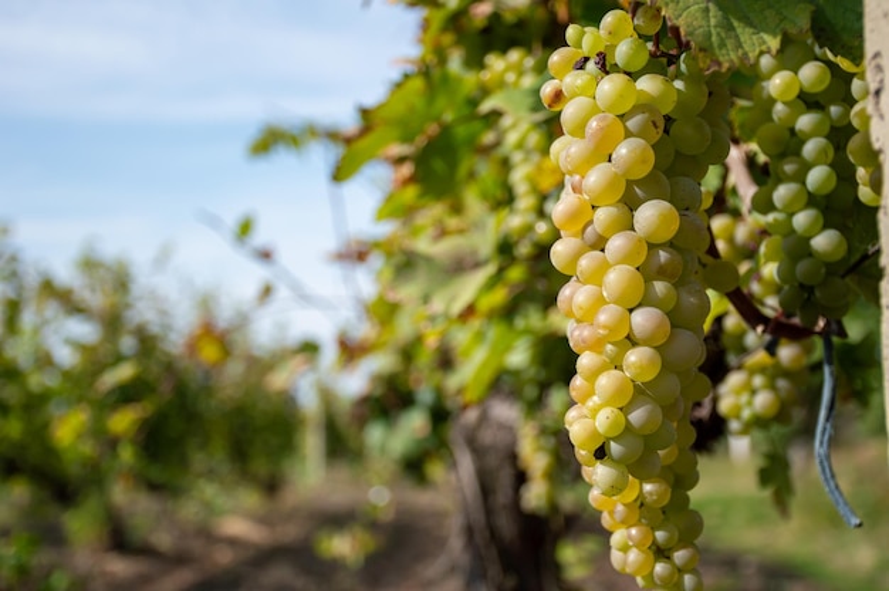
Query: I need the width of the grape cluster located at 813,176. Report lengths in inches. Answer in a sentence.
Result: Edge to edge, the grape cluster located at 813,176 spans 2.3 inches.
Query: How far away from the viewer does the grape cluster located at 813,176 sit in inches? Answer in a sentence.
Result: Measured from the camera, the grape cluster located at 813,176 is 24.4 inches away.
